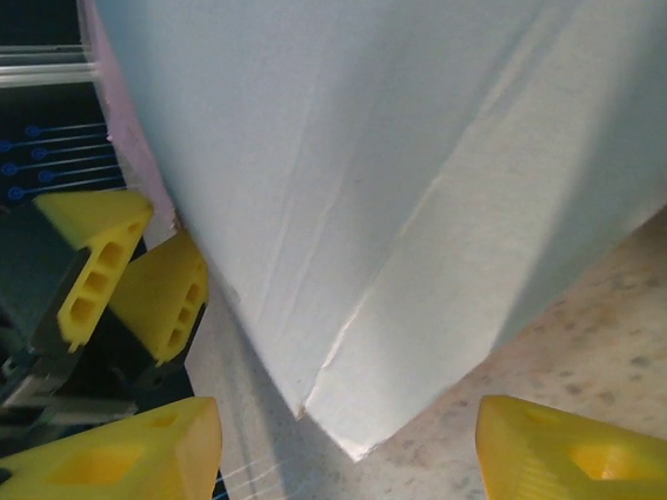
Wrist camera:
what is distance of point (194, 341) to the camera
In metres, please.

0.466m, roughly.

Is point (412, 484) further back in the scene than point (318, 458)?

no

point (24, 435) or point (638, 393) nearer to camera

Point (638, 393) is closest.

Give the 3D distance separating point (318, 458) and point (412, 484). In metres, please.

My estimate is 0.088m.

